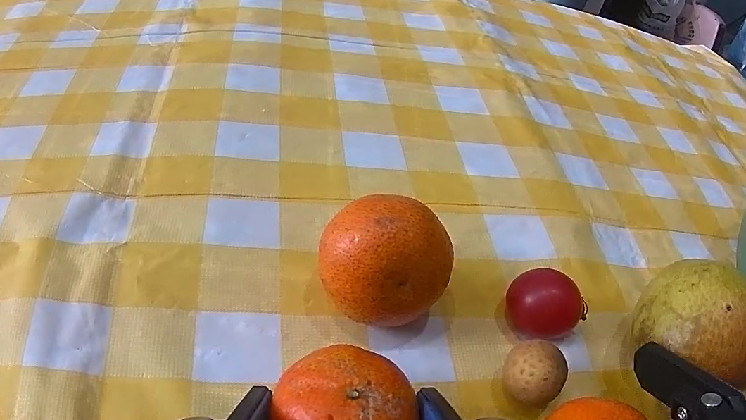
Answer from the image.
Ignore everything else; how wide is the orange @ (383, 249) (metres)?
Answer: I'd put it at 0.047m.
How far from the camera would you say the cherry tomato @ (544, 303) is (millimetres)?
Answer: Roughly 192mm.
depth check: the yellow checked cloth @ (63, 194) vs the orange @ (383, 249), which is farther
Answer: Farther: the yellow checked cloth
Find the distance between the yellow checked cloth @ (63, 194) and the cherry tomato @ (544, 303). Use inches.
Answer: Somewhere around 8.2in.
